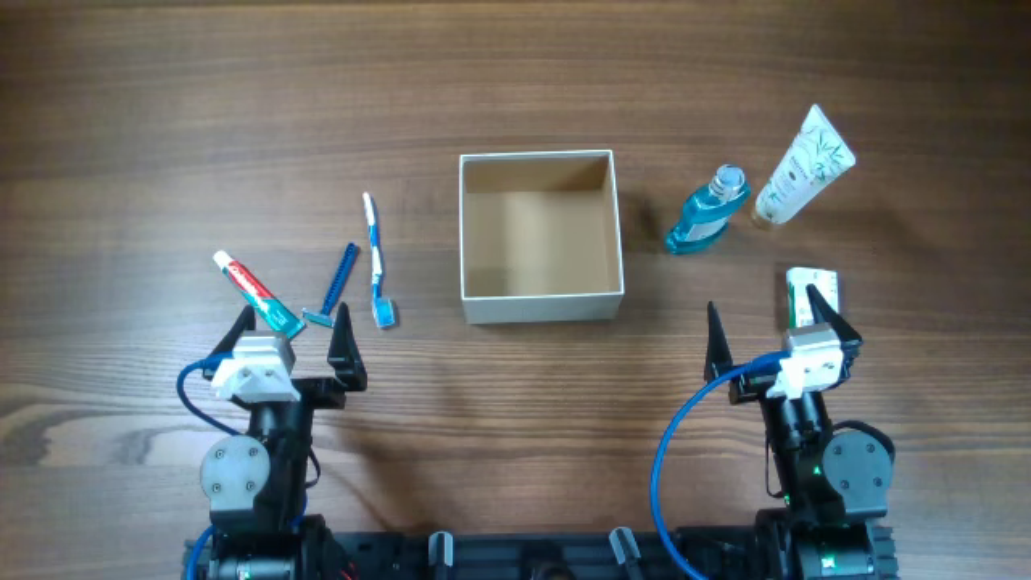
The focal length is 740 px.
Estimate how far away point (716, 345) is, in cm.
70.5
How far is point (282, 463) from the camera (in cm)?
62.3
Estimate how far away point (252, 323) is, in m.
0.756
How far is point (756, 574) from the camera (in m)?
0.724
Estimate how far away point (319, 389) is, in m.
0.680
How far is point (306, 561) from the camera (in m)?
0.635
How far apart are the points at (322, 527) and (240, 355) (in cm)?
19.2
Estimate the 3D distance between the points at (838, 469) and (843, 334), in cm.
15.2
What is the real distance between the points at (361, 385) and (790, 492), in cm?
41.8
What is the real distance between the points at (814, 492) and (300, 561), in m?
0.445
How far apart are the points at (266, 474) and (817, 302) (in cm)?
53.0
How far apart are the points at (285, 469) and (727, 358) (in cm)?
41.1
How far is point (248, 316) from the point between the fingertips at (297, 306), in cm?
4.9
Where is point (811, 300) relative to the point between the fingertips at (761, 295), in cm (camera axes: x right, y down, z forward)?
4.9, 0.5, -0.3
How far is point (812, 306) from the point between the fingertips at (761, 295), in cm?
5.2
